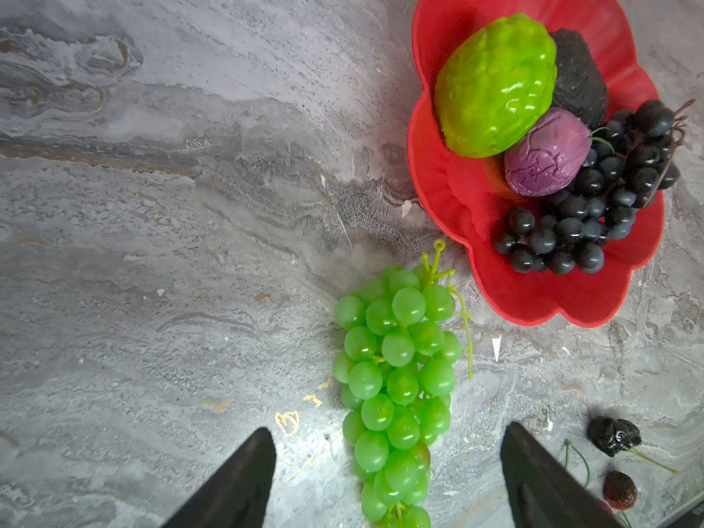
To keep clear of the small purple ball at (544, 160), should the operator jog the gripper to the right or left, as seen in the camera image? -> left
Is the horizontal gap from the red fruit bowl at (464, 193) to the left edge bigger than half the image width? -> yes
